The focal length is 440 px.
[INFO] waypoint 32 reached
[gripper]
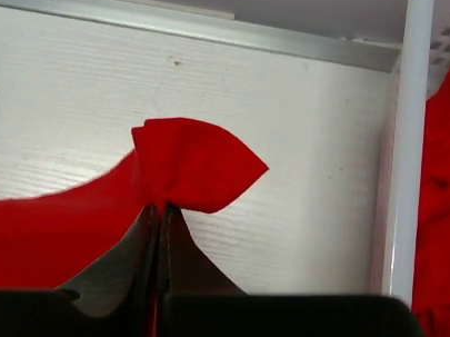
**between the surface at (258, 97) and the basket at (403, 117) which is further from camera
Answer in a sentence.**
The surface at (258, 97) is deeper.

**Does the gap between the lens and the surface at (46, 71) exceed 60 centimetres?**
No

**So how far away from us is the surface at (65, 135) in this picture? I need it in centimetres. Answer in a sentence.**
I'd estimate 30.1 centimetres.

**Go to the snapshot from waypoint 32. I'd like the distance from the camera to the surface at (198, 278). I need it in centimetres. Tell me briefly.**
Looks like 8.5 centimetres.

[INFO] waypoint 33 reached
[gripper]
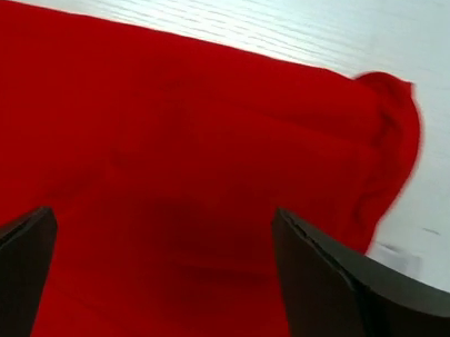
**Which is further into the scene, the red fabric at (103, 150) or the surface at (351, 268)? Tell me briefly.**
the red fabric at (103, 150)

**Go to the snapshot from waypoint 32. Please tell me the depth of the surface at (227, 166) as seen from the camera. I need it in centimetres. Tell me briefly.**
15.3 centimetres.

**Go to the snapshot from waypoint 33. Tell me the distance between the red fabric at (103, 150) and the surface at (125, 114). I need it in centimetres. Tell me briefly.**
Somewhere around 2.7 centimetres.

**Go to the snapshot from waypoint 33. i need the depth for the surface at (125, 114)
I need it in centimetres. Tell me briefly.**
Around 26.8 centimetres.

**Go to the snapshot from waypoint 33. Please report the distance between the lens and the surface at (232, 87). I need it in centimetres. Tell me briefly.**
26.5 centimetres from the camera.

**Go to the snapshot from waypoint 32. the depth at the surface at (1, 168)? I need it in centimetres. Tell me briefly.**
Somewhere near 28.9 centimetres.

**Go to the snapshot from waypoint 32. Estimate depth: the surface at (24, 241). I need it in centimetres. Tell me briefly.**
Close to 26.6 centimetres.

